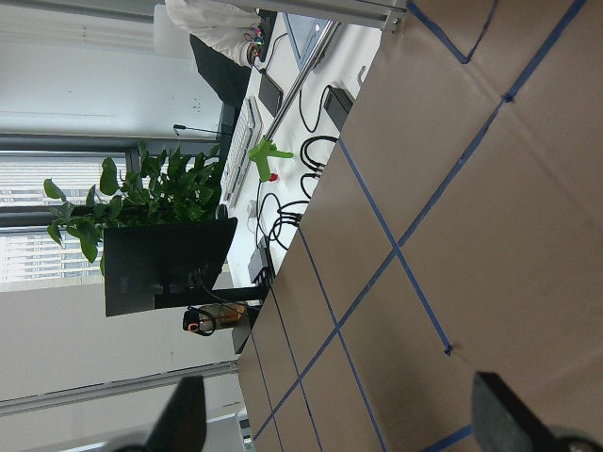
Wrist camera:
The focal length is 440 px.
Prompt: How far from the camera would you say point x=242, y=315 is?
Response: 138.6 centimetres

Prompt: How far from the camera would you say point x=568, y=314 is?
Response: 39.8 centimetres

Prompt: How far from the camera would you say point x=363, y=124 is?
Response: 68.5 centimetres

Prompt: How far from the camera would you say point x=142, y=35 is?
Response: 331.6 centimetres

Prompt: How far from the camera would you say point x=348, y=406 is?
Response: 77.6 centimetres

